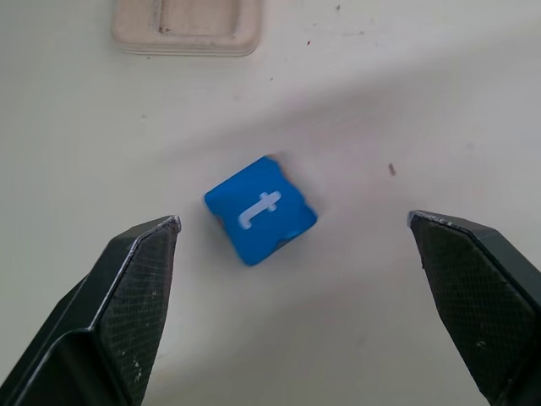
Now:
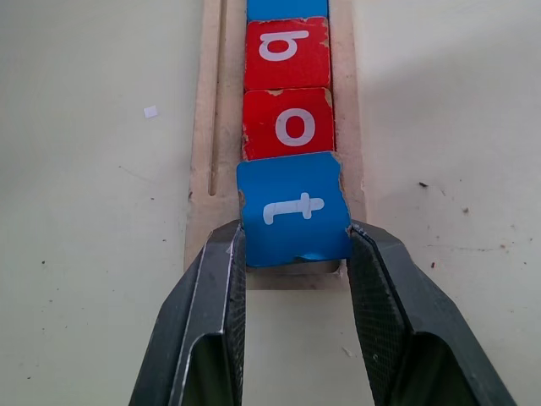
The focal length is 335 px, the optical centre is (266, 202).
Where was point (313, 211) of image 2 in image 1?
moved
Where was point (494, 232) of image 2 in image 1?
[350, 35]
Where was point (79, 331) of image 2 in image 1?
[16, 93]
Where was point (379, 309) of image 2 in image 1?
on the gripper
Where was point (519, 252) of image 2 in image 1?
[366, 49]
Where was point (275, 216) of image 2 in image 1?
moved
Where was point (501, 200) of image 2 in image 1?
[359, 14]
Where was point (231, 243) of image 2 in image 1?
on the gripper
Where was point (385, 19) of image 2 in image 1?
out of view
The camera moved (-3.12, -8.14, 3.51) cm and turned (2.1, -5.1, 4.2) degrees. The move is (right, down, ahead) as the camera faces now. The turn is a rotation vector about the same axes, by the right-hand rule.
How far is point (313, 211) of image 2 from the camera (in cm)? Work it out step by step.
In image 1: it moved, so can't triangulate
Depth by eye ≈ 9.5 cm
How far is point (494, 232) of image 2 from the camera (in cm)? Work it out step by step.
In image 1: (350, 35)
Lens distortion: small
Corrected for the turn = (350, 35) rotated by (-2.1, 5.1, -4.2) degrees = (368, 39)
Disparity in y = 39 - 232 = -193 px
Pixels from centre = 39 - 202 = -163 px
Depth = (focal length × move down - pixels from centre × move ahead) / disparity = (335 × (-8.14) - (-163) × 3.51) / (-193) = (-2726.9 - (-572.13)) / (-193) = -2154.77 / (-193) = 11.2 cm
